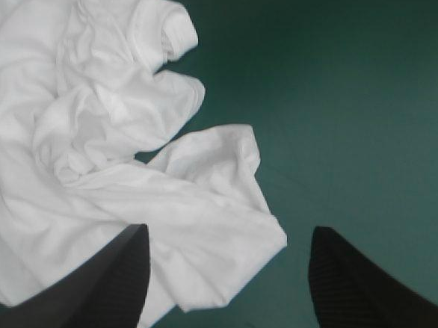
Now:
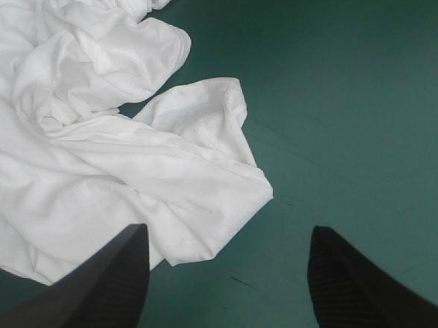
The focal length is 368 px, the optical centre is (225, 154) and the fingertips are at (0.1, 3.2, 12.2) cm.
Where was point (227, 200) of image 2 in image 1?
[240, 248]
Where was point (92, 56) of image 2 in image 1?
[109, 107]
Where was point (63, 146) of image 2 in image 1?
[80, 194]
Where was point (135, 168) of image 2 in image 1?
[149, 215]
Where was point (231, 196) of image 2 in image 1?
[244, 243]
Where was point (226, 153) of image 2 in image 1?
[239, 200]
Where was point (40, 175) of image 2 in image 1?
[57, 222]
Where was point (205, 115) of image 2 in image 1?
[218, 162]
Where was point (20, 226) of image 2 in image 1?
[36, 270]
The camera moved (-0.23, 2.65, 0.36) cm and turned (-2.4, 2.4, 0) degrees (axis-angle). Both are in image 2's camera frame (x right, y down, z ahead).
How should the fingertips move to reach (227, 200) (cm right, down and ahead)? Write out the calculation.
Match in image 1: (240, 248)
Lens distortion: small
Corrected for the turn = (240, 248) rotated by (2.4, -2.4, 0) degrees = (225, 232)
Disparity in y = 232 - 200 = 32 px
Pixels from centre = 232 - 154 = 78 px
Depth = (focal length * move down - pixels from centre * move ahead) / disparity = (368 * 2.65 - 78 * 0.36) / 32 = (975.2 - 28.08) / 32 = 947.12 / 32 = 29.6 cm
Right of the camera = (x - centre x) * depth / focal length = (227 - 225) * 29.6 / 368 = 0.2 cm
Down from the camera = (y - centre y) * depth / focal length = (200 - 154) * 29.6 / 368 = 3.7 cm
Offset = (right, down, depth) - fingertips = (0.2, 3.7, 29.6) - (0.1, 3.2, 12.2) = (0.1, 0.5, 17.4) cm
Between the fingers? no
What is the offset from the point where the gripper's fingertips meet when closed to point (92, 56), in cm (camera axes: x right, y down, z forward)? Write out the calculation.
Match in image 1: (109, 107)
Lens distortion: small
Corrected for the turn = (109, 107) rotated by (2.4, -2.4, 0) degrees = (91, 90)
Disparity in y = 90 - 56 = 34 px
Pixels from centre = 90 - 154 = -64 px
Depth = (focal length * move down - pixels from centre * move ahead) / disparity = (368 * 2.65 - (-64) * 0.36) / 34 = (975.2 - (-23.04)) / 34 = 998.24 / 34 = 29.4 cm
Right of the camera = (x - centre x) * depth / focal length = (92 - 225) * 29.4 / 368 = -10.6 cm
Down from the camera = (y - centre y) * depth / focal length = (56 - 154) * 29.4 / 368 = -7.8 cm
Offset = (right, down, depth) - fingertips = (-10.6, -7.8, 29.4) - (0.1, 3.2, 12.2) = (-10.7, -11.0, 17.2) cm
Between the fingers? no
